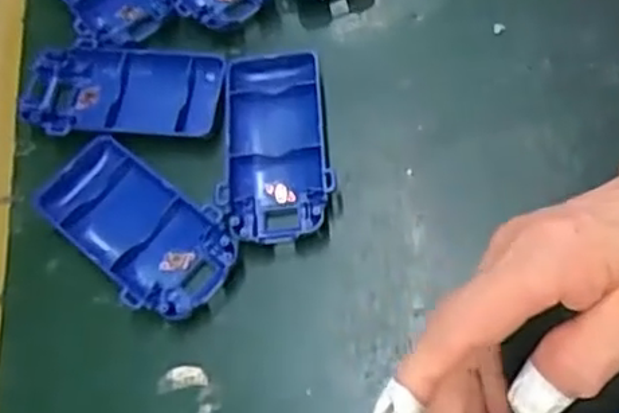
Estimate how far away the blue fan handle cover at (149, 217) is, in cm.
34.6
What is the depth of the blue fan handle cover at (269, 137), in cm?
36.2
